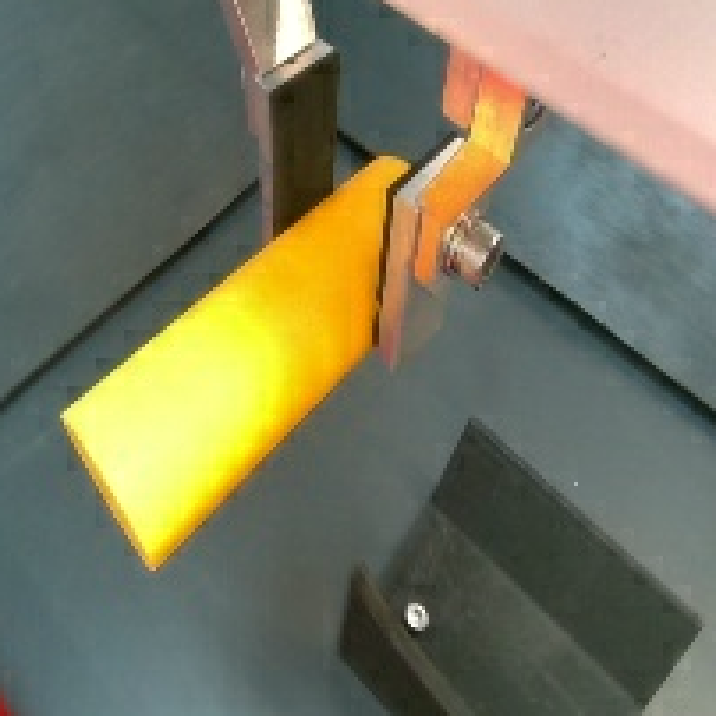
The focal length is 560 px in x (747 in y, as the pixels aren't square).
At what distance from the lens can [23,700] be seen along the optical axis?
0.772ft

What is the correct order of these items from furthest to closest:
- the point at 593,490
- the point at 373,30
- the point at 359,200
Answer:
the point at 373,30 > the point at 593,490 > the point at 359,200

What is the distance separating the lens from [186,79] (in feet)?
1.192

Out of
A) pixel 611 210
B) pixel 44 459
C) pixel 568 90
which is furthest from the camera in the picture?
pixel 611 210

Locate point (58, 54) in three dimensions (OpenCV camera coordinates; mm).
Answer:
(-174, -133, 313)

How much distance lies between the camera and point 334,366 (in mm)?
137

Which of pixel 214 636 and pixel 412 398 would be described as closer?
pixel 214 636

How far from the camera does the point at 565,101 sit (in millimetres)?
69

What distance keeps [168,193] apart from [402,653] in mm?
264

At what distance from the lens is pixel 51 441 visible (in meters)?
0.297

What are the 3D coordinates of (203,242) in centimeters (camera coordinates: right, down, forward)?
(-10.6, -5.9, 37.8)

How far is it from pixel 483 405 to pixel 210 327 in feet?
0.783

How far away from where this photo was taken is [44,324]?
31.1 cm

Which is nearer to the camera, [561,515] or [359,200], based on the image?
[359,200]

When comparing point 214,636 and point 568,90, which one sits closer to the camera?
point 568,90

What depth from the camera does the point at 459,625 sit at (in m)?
0.267

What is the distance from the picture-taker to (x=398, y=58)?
41.6 centimetres

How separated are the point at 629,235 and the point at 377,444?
0.186m

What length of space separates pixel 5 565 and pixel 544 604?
26.9cm

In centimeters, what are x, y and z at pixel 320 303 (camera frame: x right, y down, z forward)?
(-0.9, -1.0, 13.6)

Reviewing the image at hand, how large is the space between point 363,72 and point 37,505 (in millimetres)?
317

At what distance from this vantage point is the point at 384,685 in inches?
9.33

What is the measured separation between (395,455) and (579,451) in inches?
4.23
